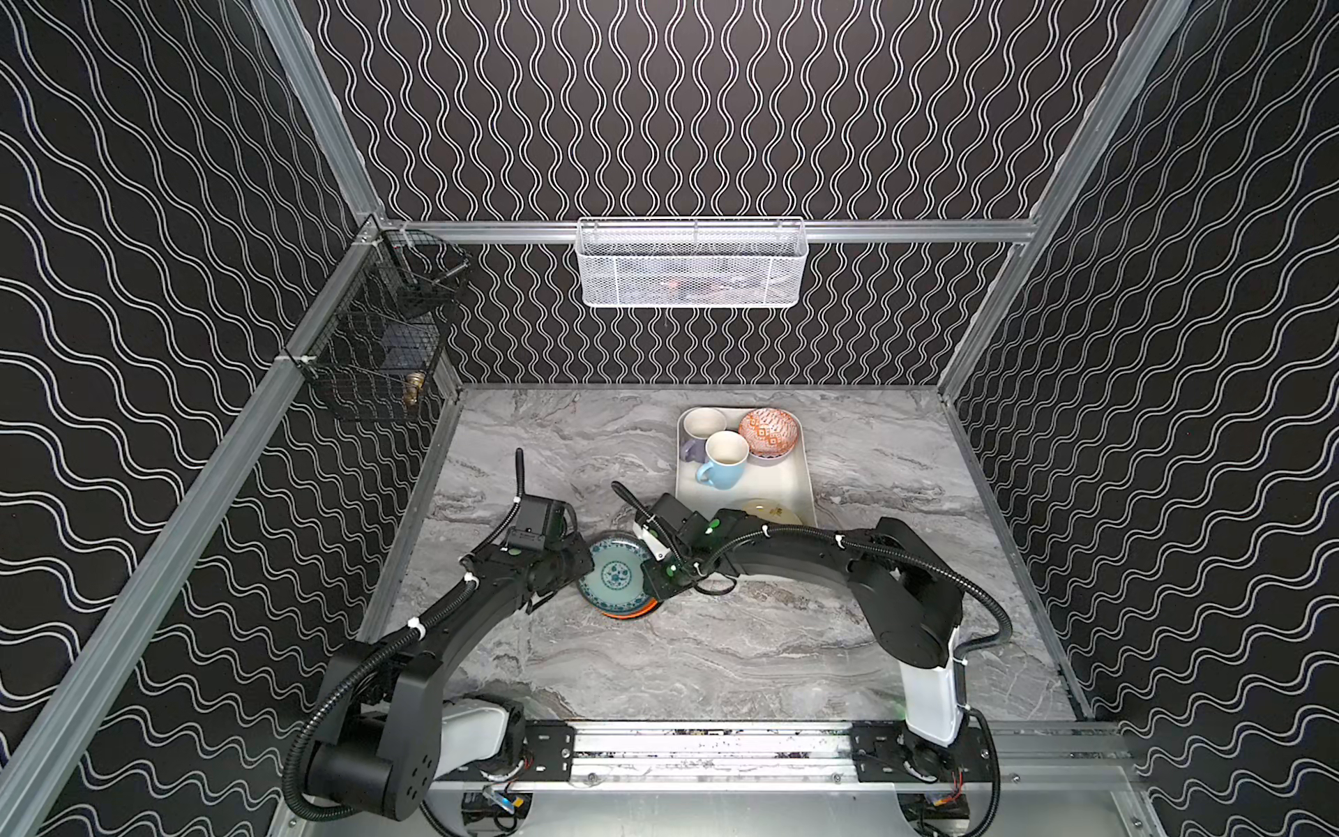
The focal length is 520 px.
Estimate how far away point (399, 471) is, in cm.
104.0
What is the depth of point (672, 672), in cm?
83.7
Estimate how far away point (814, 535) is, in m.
0.583
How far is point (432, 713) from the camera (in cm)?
43.9
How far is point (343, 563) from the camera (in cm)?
86.8
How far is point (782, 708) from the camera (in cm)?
80.0
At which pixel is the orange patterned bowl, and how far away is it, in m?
(768, 432), 1.086 m
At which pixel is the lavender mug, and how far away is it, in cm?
(694, 451), 105.7 cm
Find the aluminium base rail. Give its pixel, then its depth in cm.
(647, 758), 76.5 cm
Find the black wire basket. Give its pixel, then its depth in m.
(370, 353), 0.948 m
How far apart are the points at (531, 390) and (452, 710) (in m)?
0.767
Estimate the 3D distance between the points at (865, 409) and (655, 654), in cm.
71.8
